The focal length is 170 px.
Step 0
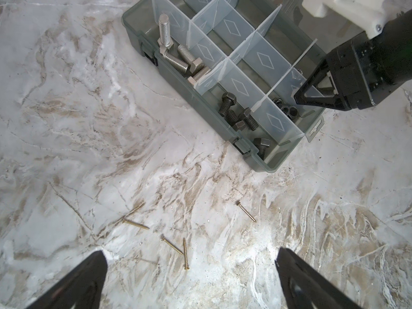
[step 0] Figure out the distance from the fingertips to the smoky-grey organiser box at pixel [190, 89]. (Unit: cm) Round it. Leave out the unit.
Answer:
21
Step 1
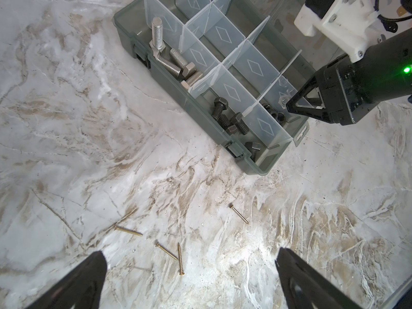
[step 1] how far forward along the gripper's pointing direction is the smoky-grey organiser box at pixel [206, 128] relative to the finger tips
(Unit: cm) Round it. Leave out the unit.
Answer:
21
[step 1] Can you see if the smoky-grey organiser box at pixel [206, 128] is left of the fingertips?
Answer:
no
